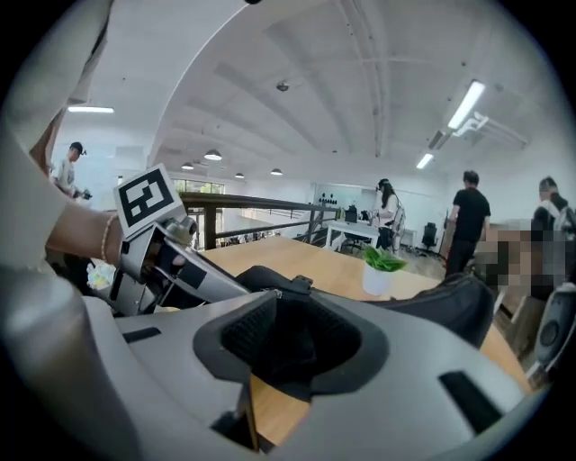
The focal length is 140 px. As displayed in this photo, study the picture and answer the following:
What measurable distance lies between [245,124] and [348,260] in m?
5.05

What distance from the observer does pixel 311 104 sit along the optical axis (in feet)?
9.26

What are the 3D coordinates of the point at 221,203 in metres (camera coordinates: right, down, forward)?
(-0.379, -0.135, 0.717)

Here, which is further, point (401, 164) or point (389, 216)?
point (401, 164)

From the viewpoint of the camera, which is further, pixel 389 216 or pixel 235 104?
pixel 235 104

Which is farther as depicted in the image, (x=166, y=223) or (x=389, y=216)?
(x=389, y=216)

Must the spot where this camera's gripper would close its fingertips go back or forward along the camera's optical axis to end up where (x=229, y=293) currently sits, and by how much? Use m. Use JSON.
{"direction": "forward", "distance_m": 0.023}

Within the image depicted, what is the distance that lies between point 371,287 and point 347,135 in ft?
16.75

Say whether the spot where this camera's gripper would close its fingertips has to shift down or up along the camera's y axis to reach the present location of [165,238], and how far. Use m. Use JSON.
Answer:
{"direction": "up", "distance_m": 0.042}

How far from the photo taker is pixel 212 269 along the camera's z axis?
0.13 metres

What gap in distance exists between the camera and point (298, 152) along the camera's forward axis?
5684 millimetres

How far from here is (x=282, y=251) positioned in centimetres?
70.8

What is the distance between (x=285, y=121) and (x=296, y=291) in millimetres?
4810

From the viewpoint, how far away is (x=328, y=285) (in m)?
0.43

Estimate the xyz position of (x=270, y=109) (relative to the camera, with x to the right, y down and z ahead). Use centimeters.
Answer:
(-52.9, -334.8, 311.6)

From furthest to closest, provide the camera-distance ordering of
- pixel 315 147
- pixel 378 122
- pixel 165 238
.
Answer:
pixel 315 147 > pixel 378 122 > pixel 165 238

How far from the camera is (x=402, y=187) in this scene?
13.752 feet

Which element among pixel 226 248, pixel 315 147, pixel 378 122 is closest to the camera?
pixel 226 248

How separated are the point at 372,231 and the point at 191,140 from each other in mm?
6224

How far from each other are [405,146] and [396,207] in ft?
11.18

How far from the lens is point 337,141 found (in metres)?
4.45

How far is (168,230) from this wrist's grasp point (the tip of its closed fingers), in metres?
0.13

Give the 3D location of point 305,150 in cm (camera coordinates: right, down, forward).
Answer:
(72.7, -343.3, 557.3)

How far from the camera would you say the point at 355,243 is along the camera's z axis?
338.3 centimetres

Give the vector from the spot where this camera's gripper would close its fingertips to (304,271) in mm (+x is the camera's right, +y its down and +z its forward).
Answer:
(68, 119, 416)

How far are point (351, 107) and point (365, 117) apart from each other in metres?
0.53

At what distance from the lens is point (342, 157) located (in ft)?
17.26
